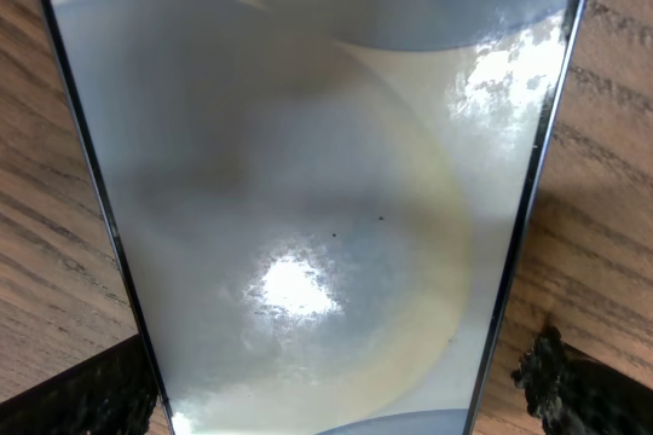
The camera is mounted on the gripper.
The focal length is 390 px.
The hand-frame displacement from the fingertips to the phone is 0 in left, 2 in up and 0 in back.
